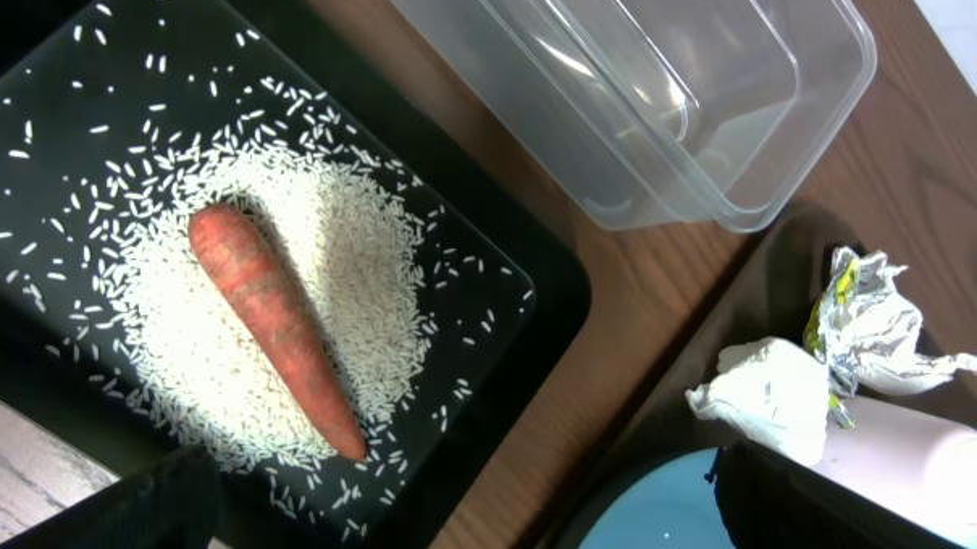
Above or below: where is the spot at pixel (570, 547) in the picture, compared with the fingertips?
Below
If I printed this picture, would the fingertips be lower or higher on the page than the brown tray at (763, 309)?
Lower
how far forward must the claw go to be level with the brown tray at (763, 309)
8.9in
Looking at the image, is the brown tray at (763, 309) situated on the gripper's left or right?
Right
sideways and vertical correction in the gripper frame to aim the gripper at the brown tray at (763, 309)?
7.6in right, then 3.6in down
